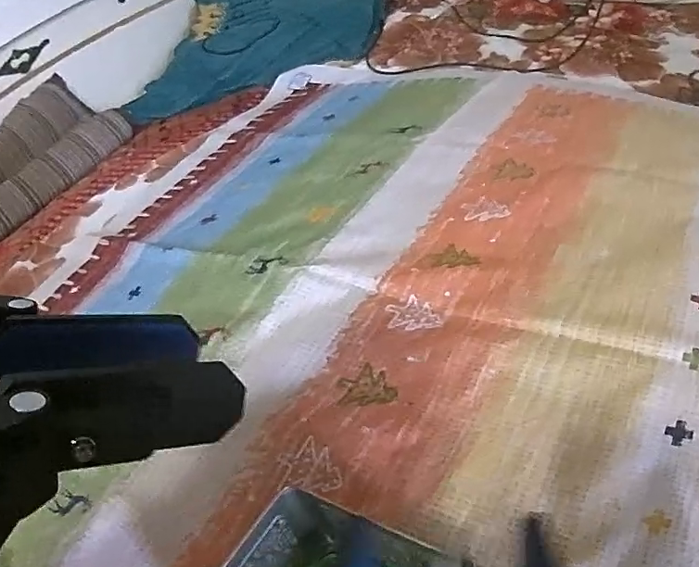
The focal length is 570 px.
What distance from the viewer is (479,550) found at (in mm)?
256

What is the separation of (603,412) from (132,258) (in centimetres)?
47.3

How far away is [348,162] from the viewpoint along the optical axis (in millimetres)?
601

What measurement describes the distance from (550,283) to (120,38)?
1029mm

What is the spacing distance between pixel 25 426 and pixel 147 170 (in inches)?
29.03

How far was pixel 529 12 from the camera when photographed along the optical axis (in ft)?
2.819

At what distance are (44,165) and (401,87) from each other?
0.546m

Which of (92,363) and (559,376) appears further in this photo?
(559,376)

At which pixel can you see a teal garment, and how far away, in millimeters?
[280, 2], 944 millimeters

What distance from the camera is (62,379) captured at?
94 millimetres

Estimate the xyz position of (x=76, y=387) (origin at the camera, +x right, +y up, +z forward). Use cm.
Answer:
(-5.0, -1.6, 9.5)

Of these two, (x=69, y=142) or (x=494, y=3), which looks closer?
(x=69, y=142)

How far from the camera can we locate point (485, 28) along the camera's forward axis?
85.3cm

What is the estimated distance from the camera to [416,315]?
0.397 meters

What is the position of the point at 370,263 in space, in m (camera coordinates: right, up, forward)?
(0.016, 0.016, 0.453)

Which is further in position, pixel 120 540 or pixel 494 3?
pixel 494 3

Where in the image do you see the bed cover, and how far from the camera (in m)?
[641, 275], 0.373 m

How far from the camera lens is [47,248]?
0.658 m

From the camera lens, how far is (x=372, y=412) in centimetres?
34.1
